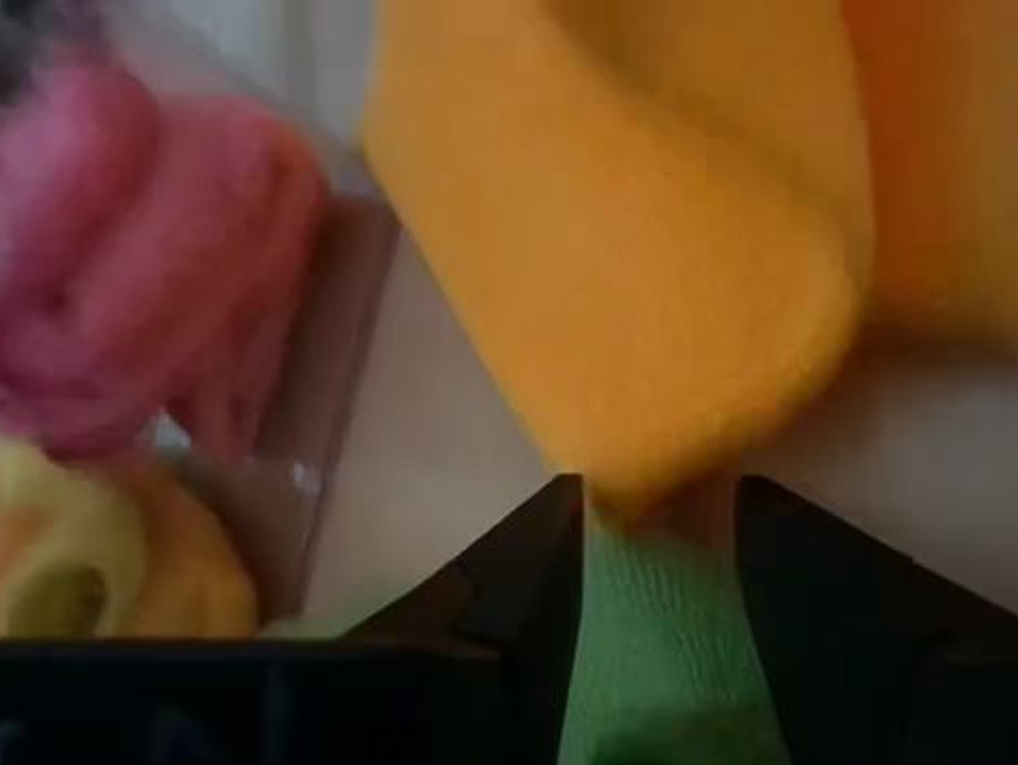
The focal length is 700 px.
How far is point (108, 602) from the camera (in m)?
0.159
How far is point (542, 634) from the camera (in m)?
0.076
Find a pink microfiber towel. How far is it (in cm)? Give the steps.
Location: (114, 243)
Endpoints: (47, 445), (146, 91)
Span in pixels = sqrt((146 - 47)**2 + (445 - 91)**2) = 368 px
Real span ~ 8.2 cm
Distance from the camera = focal length * real span / span in pixels = 700 * 8.2 / 368 = 15.6 cm
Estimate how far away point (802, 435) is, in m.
0.113
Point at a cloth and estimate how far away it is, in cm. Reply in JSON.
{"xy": [591, 153], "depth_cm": 11.0}
